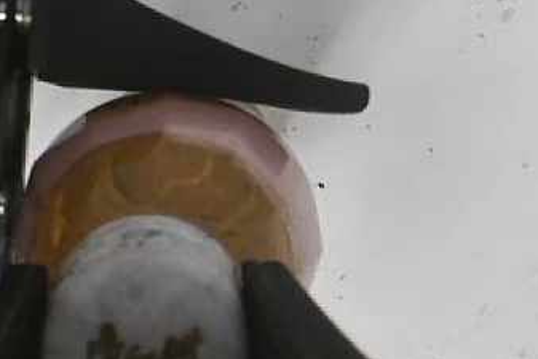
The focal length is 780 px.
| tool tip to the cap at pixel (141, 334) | 0.023 metres |
